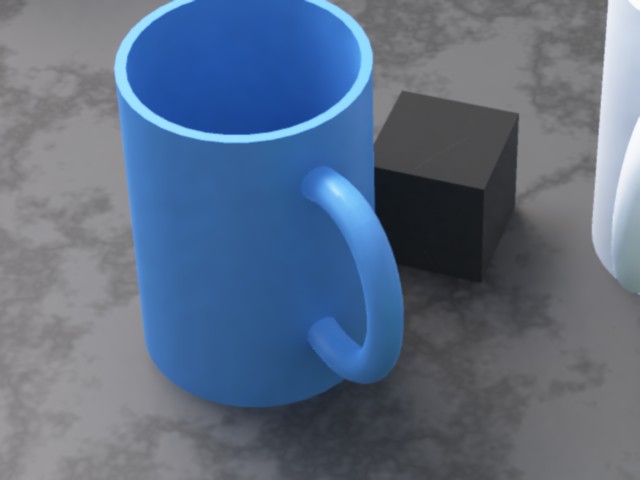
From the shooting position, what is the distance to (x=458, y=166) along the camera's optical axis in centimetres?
66.1

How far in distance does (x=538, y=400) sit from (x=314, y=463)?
6.9 centimetres

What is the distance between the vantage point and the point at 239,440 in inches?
24.86

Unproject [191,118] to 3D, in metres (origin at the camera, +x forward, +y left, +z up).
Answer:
(0.648, 0.038, 0.036)

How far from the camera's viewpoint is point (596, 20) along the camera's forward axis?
0.777 metres

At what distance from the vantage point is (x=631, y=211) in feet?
1.977

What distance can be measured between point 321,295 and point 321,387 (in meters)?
0.036

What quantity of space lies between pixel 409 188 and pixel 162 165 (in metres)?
0.100

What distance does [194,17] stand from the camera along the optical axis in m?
0.626

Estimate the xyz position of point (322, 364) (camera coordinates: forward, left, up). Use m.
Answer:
(0.637, -0.001, -0.036)

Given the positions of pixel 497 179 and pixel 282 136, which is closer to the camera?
pixel 282 136

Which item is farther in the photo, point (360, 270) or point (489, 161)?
point (489, 161)

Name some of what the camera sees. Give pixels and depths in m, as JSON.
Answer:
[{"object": "cube", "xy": [445, 183], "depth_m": 0.656}]

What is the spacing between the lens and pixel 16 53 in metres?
0.771

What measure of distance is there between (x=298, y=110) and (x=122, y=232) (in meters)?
0.083

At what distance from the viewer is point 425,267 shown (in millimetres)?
681

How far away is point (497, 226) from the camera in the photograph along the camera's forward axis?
2.242 ft

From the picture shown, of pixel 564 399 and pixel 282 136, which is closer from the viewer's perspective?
pixel 282 136
